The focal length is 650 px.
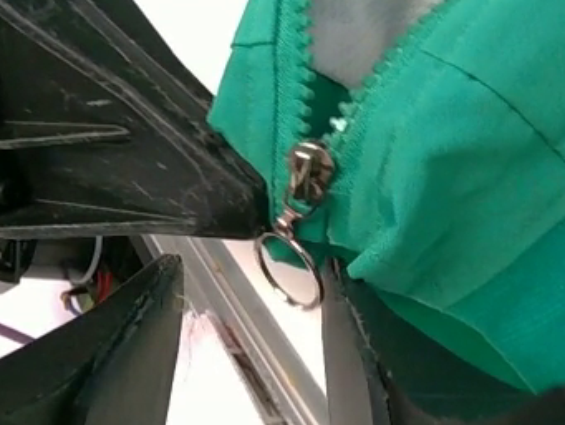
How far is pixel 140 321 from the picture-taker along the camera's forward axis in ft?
0.341

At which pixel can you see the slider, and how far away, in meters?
[307, 173], 0.130 meters

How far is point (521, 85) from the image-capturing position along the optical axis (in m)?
0.110

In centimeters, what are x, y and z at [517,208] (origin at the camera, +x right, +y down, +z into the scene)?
(4.4, -0.1, 12.3)

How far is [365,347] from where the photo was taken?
0.303 feet

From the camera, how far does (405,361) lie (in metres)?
0.087

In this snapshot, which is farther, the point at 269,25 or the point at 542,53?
the point at 269,25

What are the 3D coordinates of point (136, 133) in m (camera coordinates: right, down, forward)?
(-0.033, -0.018, 0.147)

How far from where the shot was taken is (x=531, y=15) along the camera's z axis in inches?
4.29

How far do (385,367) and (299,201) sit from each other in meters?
0.054

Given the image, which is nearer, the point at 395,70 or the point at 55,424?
the point at 55,424

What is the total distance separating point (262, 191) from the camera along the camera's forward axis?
0.468 feet

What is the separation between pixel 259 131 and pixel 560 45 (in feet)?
0.202

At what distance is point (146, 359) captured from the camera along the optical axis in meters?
0.103

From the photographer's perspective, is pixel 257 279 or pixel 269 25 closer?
pixel 269 25

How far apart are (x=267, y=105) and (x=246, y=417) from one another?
248mm

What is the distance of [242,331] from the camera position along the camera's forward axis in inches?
14.33

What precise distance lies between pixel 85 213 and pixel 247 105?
0.175ft

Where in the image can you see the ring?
[289, 261]
